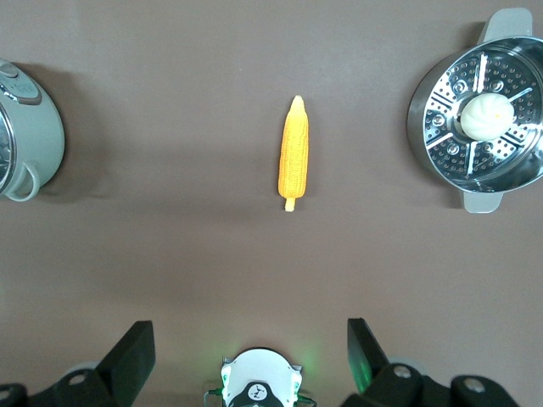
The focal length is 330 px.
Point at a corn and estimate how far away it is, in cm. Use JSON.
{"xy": [294, 146], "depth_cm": 56.1}
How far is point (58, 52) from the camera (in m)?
0.587
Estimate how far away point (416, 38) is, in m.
0.536
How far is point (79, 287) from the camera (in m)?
0.727
